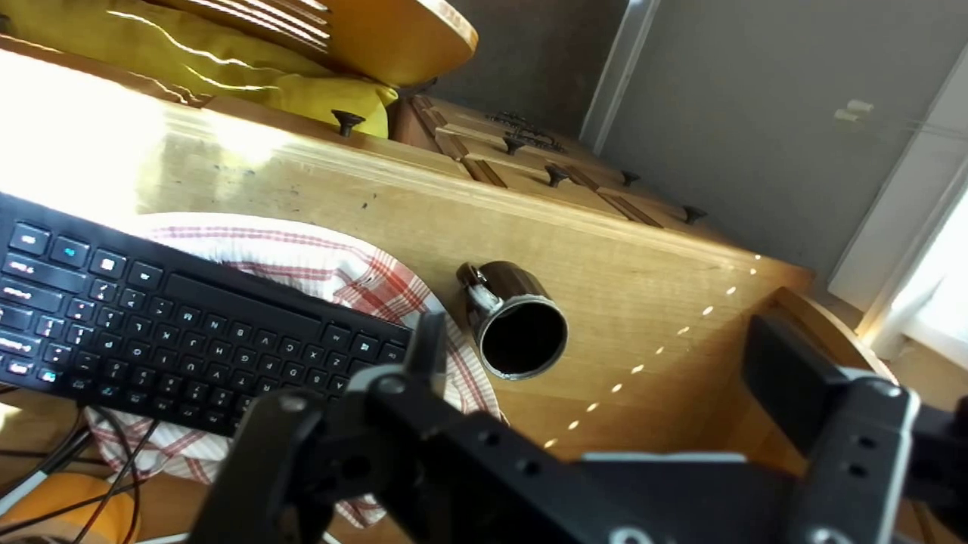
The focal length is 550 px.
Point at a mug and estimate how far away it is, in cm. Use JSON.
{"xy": [522, 344], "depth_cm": 46.7}
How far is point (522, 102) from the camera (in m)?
1.194
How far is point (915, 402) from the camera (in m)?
0.112
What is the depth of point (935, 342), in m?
0.516
